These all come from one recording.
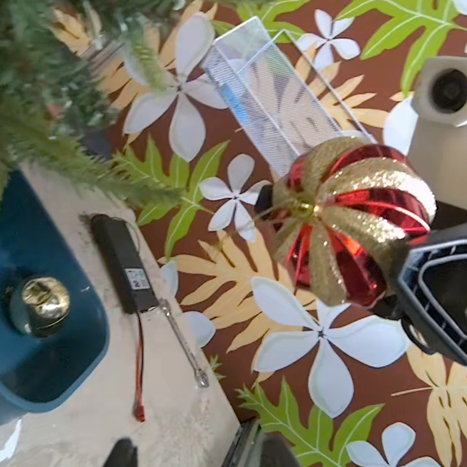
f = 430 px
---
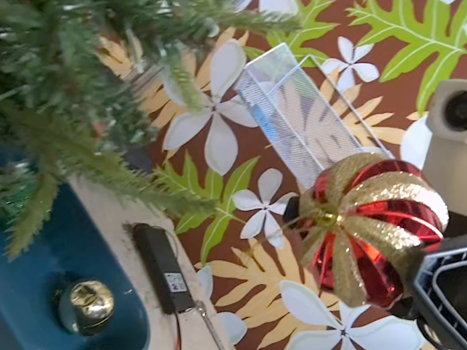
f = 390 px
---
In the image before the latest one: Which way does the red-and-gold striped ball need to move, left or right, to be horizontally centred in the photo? left
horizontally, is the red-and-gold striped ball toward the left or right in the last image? right
